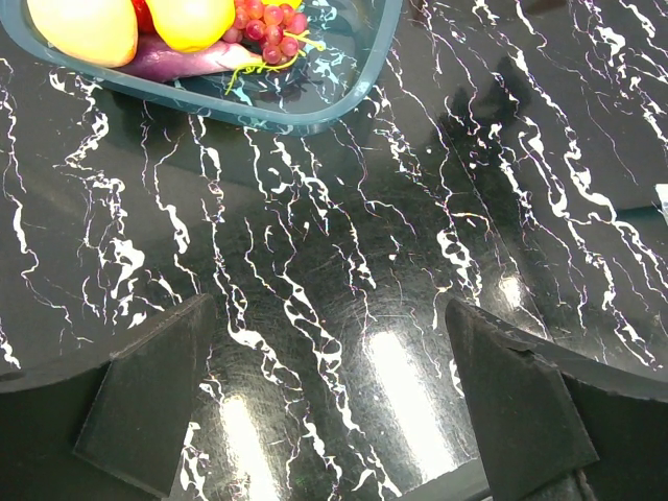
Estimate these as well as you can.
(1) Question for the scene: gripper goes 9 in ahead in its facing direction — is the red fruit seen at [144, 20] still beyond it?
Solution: Yes
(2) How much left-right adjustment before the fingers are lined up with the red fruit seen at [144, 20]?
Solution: 18.4 cm left
